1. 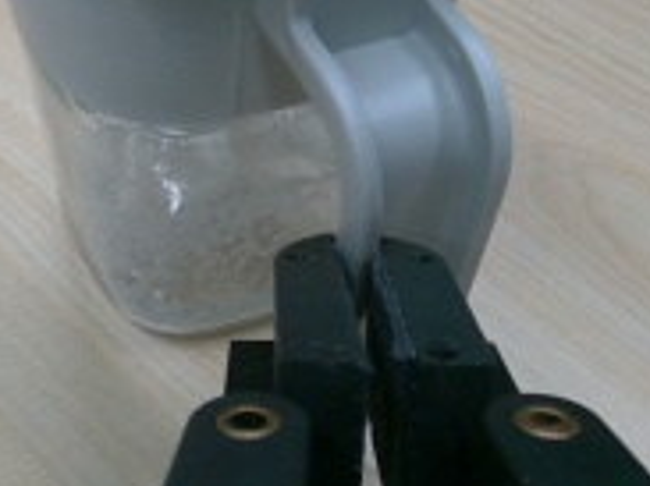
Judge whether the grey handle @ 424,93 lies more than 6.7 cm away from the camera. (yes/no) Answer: yes
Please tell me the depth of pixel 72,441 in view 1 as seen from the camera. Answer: 15.5 cm
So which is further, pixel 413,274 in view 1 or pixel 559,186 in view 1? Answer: pixel 559,186 in view 1
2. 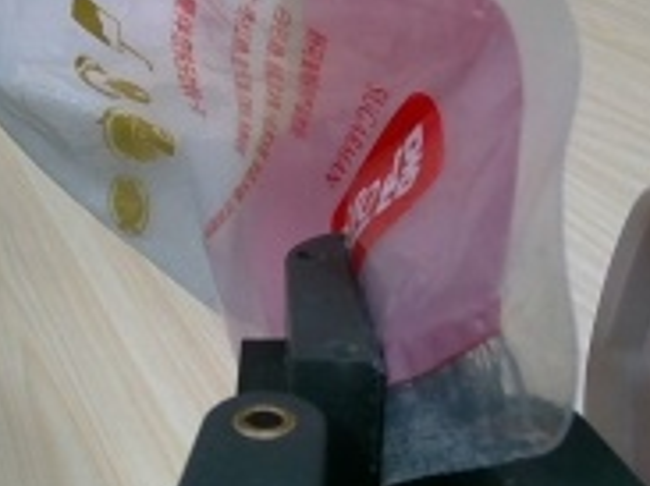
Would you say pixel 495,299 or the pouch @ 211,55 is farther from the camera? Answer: the pouch @ 211,55
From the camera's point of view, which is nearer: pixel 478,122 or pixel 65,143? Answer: pixel 478,122
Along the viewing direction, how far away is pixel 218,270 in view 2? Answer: 15.9 cm
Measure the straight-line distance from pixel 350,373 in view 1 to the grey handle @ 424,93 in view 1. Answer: 4.1 cm
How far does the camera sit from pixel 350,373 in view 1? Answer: 7.8 cm
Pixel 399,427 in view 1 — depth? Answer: 7.9 cm
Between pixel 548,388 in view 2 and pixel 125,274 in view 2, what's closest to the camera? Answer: pixel 548,388 in view 2
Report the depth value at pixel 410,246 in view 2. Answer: 9.0 cm
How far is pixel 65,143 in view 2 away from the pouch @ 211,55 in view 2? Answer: 5.2 cm
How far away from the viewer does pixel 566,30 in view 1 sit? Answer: 25.1 cm
